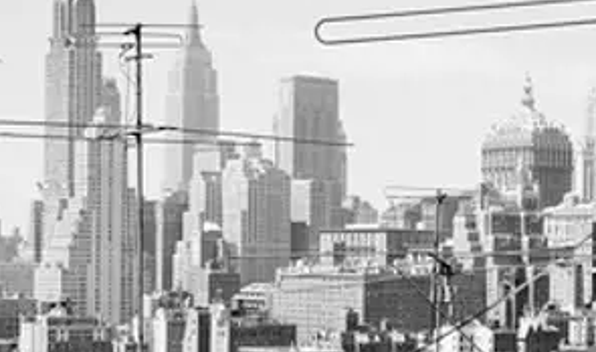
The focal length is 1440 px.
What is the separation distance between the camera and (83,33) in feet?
24.4

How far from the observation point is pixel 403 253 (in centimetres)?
1194

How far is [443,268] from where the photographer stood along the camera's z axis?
351 inches

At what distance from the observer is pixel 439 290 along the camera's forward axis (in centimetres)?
933

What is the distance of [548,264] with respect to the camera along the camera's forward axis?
25.5 feet

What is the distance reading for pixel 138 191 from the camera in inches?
256
